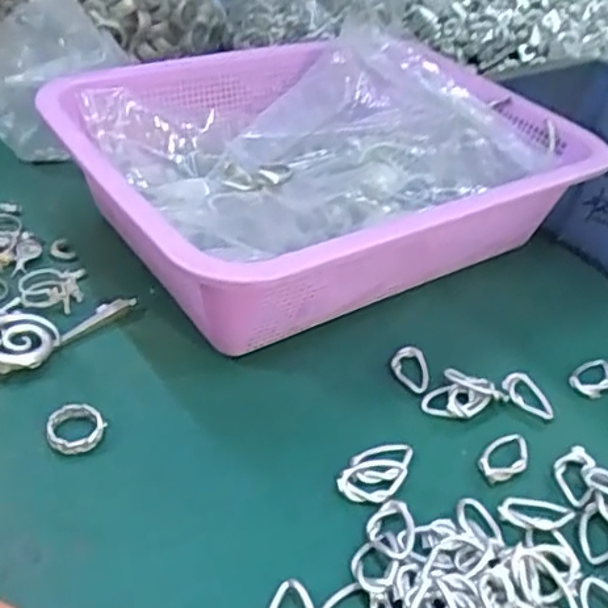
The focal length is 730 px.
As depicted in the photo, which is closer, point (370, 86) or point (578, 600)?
point (578, 600)

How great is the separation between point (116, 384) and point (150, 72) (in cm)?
21.0

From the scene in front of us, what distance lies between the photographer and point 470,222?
1.269ft

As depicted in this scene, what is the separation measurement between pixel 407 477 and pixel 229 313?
0.359ft

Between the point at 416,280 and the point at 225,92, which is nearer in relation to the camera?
the point at 416,280

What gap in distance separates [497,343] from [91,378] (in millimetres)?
221

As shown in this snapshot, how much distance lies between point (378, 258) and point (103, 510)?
0.171m

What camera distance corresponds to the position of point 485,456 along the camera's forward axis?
348 millimetres

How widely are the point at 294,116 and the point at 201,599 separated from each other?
0.328 m

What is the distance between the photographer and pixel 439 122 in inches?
17.98

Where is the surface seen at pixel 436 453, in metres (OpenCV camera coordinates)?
(0.063, 0.071, 0.352)

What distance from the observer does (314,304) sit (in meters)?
0.376

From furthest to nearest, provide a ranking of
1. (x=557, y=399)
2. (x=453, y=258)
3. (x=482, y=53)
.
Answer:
(x=482, y=53) > (x=453, y=258) > (x=557, y=399)

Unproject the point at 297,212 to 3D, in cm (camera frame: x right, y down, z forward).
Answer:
(-0.4, -5.4, 42.5)

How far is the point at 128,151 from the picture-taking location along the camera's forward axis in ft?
1.433

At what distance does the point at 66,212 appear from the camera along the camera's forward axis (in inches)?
18.38

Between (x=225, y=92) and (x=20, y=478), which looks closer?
(x=20, y=478)

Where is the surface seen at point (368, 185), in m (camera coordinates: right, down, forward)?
(0.039, -0.071, 0.436)

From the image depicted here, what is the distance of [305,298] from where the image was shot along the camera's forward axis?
0.357 m

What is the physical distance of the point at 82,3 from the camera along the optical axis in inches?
20.09

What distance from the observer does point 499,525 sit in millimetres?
322

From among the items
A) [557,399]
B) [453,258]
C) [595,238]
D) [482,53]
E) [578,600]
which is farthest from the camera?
[482,53]
